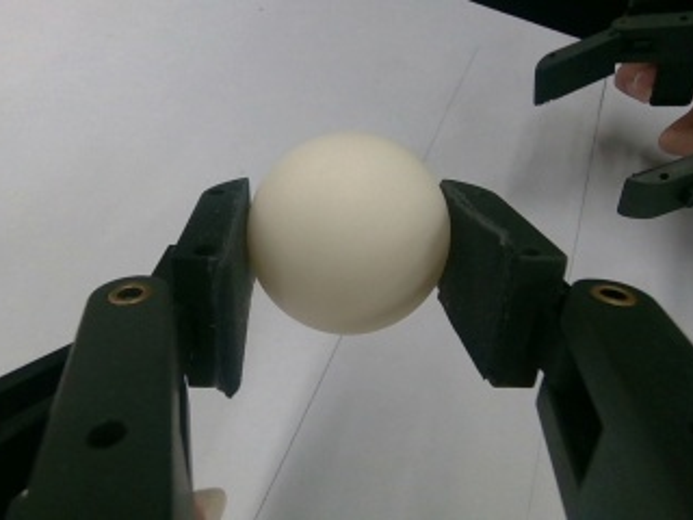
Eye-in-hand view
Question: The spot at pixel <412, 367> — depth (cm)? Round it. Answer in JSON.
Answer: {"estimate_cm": 21}

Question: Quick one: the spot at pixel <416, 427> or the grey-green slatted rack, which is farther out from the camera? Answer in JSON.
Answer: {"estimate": null}

